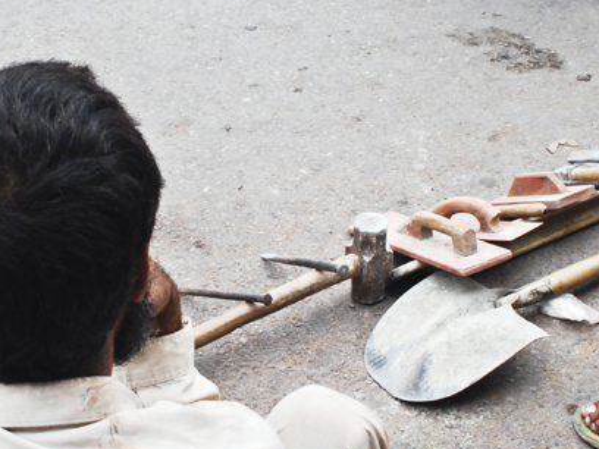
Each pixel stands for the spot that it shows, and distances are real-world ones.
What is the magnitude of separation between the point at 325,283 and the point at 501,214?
22.3 inches

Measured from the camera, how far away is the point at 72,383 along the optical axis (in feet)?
3.45

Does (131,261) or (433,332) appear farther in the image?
(433,332)

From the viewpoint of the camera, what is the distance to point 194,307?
2.70 m

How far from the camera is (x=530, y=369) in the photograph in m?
2.47

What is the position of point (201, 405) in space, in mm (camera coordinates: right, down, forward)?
(-110, 204, 1088)

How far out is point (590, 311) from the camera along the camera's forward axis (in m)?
2.62

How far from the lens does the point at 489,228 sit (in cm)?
267

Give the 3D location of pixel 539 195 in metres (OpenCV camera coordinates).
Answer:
(0.70, -0.08, 2.83)

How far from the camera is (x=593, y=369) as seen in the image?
2466mm

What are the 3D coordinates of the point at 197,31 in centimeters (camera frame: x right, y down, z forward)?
(-44, -84, 424)

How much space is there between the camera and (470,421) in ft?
7.57

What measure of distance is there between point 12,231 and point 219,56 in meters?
3.17

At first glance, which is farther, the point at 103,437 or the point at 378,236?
the point at 378,236

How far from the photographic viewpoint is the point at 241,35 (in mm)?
4207

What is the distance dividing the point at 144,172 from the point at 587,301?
6.22 ft

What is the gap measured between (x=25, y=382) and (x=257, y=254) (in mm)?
1861

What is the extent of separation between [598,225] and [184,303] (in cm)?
129

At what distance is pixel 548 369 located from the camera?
2469mm

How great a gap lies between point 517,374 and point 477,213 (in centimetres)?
46

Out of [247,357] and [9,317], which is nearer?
[9,317]
